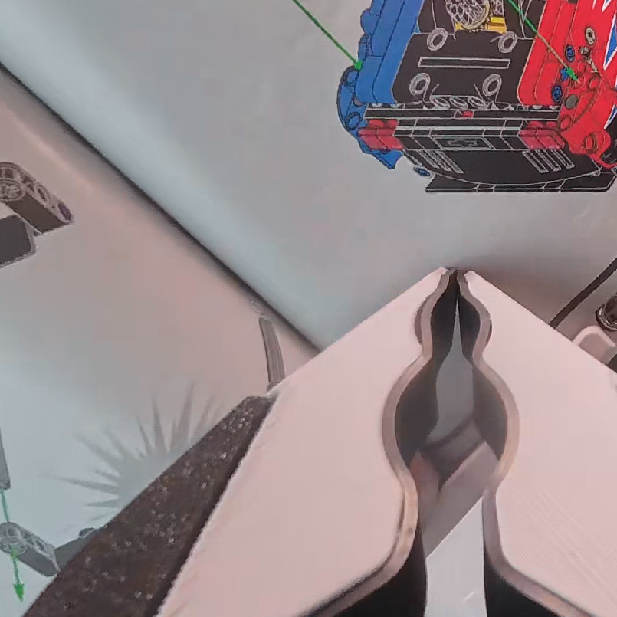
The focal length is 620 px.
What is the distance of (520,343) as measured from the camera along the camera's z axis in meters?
0.103

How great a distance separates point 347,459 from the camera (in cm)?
8.5

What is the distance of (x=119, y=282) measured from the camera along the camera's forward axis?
0.470 feet

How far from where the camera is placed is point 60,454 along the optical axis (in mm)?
141

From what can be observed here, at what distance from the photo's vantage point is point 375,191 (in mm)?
141

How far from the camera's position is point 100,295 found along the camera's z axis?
0.465 ft

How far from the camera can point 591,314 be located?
14.8 cm
